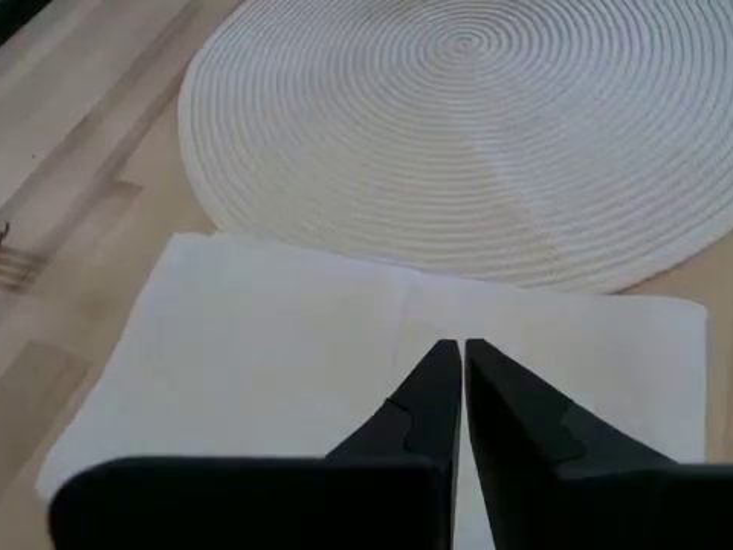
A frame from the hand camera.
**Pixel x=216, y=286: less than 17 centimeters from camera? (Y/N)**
N

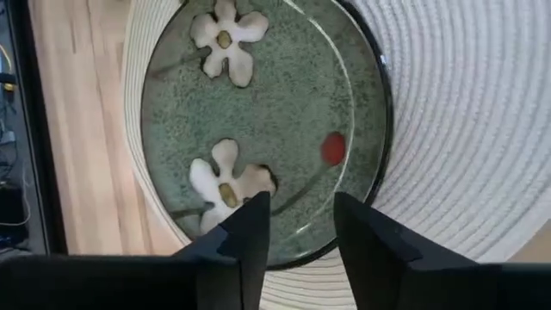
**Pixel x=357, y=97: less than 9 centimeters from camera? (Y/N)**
N

